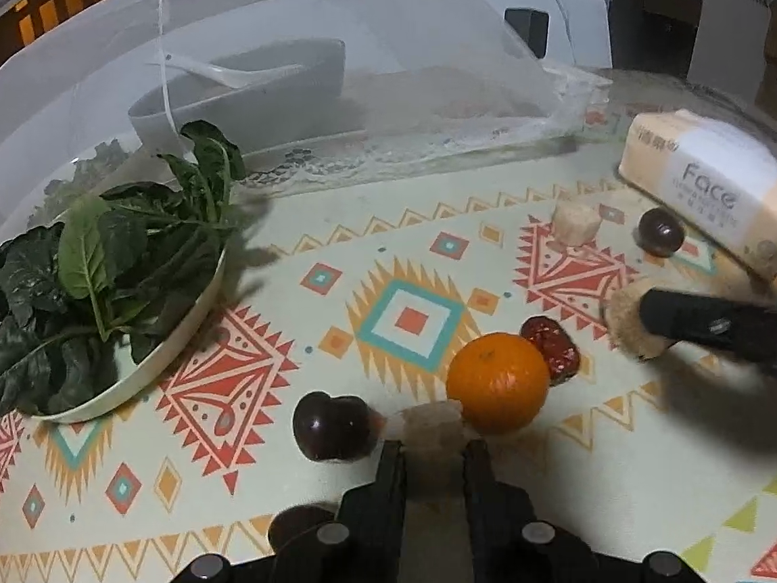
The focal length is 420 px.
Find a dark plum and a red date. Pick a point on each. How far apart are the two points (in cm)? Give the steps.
Dark plum: pixel (332, 428), depth ≈ 13.3 cm
Red date: pixel (550, 343), depth ≈ 15.8 cm
Gap in the image plane ≈ 8.4 cm
Depth gap = 15.8 − 13.3 = 2.5 cm
Total distance = √(gap in the image plane² + depth gap²) = √(8.4² + 2.5²) = 8.8 cm
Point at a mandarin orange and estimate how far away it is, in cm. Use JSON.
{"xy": [498, 382], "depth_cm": 13.5}
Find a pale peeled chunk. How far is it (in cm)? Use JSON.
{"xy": [430, 428], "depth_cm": 12.8}
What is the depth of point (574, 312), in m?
0.192
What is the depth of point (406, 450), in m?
0.122
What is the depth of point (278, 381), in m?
0.170
